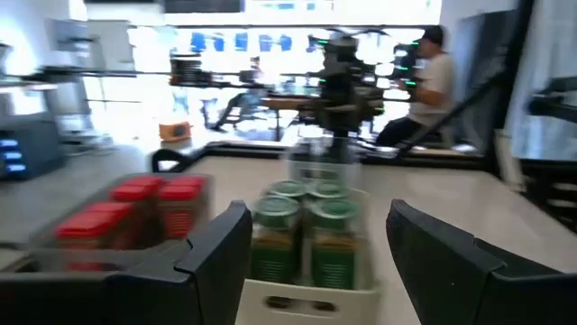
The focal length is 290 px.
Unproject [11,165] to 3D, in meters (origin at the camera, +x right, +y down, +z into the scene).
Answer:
(-2.442, -0.014, 2.525)

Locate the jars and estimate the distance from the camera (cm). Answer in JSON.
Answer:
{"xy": [334, 248], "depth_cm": 25.0}

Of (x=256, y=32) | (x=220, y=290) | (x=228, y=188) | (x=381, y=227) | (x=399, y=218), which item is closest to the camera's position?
(x=220, y=290)

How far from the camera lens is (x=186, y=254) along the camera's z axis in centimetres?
6.6

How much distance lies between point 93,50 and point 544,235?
3979mm

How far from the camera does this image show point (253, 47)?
295.8cm

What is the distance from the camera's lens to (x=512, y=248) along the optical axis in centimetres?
37.0

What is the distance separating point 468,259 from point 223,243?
0.06m

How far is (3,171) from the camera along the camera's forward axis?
247.3 centimetres

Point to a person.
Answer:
[433, 82]

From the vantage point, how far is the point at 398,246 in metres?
0.09

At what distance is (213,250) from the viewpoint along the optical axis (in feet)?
0.22

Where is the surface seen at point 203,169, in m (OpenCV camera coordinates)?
(-0.189, 0.004, 0.628)

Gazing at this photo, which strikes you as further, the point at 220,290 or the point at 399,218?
the point at 399,218

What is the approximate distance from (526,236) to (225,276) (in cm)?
46.7

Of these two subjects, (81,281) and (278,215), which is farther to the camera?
(278,215)

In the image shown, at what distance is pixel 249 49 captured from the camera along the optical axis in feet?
9.72

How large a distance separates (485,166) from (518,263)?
0.70m

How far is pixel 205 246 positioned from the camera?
0.229 feet
